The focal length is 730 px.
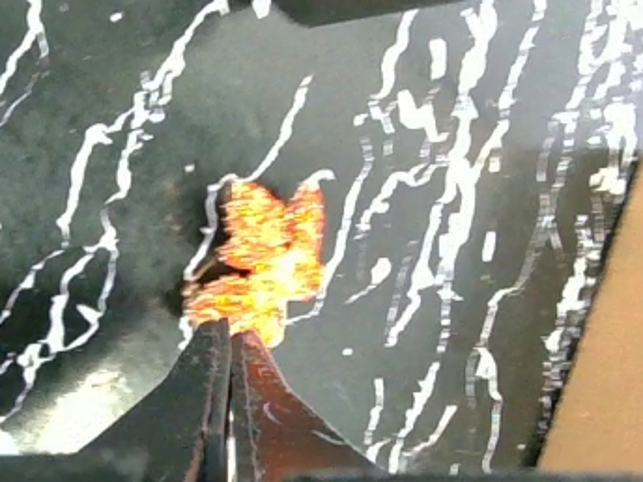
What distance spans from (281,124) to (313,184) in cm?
1.9

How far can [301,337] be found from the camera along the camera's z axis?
193 millimetres

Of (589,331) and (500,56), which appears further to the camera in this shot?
(589,331)

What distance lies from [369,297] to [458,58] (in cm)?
8.3

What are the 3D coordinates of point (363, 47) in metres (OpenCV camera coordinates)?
(0.011, -0.053, 0.202)

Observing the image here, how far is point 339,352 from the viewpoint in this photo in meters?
0.20

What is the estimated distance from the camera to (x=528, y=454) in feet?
0.96

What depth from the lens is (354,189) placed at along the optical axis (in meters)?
0.20

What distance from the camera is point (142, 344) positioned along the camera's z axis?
0.16m

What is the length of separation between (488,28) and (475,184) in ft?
0.17

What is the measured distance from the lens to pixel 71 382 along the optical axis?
0.14 meters

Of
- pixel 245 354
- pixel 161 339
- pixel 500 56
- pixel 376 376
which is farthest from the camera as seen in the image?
pixel 500 56

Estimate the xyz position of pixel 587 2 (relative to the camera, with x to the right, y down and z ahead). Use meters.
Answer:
(0.104, -0.093, 0.298)

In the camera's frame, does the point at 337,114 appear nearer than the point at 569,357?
Yes

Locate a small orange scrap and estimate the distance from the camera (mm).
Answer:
[260, 253], 171 mm

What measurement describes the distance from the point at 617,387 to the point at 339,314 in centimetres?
14.8

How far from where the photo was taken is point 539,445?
0.30 m

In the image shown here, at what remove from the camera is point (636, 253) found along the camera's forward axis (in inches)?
12.73
